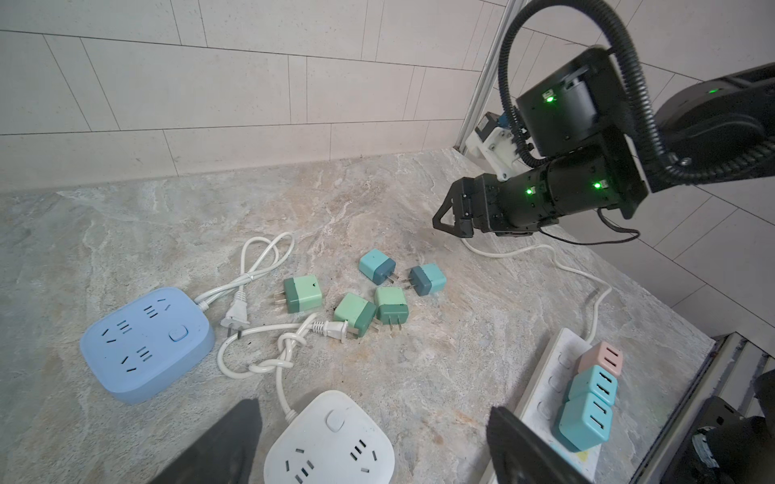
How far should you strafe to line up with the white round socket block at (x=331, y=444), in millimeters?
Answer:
To be in line with the white round socket block at (x=331, y=444), the fingertips should slide 37 mm to the left.
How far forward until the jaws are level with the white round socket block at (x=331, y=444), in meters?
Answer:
The along-axis distance from the fingertips to the white round socket block at (x=331, y=444) works out to 0.091 m.
